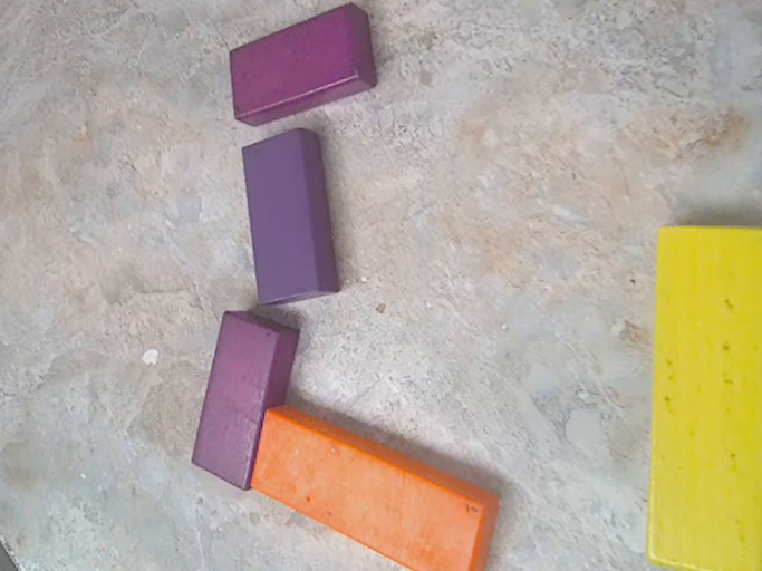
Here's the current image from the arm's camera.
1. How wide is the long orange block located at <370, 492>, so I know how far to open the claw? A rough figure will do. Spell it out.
three centimetres
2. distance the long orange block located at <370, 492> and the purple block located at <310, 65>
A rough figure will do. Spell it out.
fifteen centimetres
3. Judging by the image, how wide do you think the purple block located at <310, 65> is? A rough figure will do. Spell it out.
three centimetres
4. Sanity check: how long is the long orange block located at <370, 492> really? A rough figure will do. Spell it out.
nine centimetres
